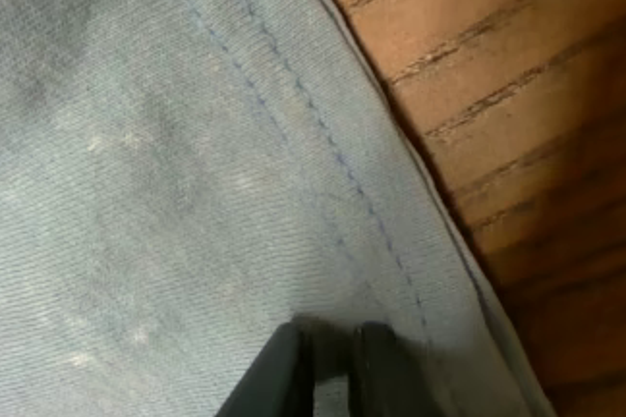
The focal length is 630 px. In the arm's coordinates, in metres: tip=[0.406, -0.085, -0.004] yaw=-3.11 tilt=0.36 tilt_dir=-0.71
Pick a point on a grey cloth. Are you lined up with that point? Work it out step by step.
Grey cloth: at (70, 170)
Spot straight below the gripper: (331, 351)
Offset right in the image ≈ -0.045 m
Offset up in the image ≈ 0.025 m
Image right, in the arm's axes = (cos(yaw), sin(yaw)) = (cos(-3.11), sin(-3.11)) = (-1.000, -0.032)
Image up, in the arm's axes = (-sin(yaw), cos(yaw)) = (0.032, -1.000)
Move = offset right × image right + offset up × image up = -0.045 × (-1.000, -0.032) + 0.025 × (0.032, -1.000) = (0.046, -0.024) m
New position = tip + move = (0.406, -0.085) + (0.046, -0.024) = (0.452, -0.109) m
Distance to move = √(0.046² + (-0.024)²) = 0.052 m
Lined up (within 0.02 m)? 0.052 ≥ 0.02, so no
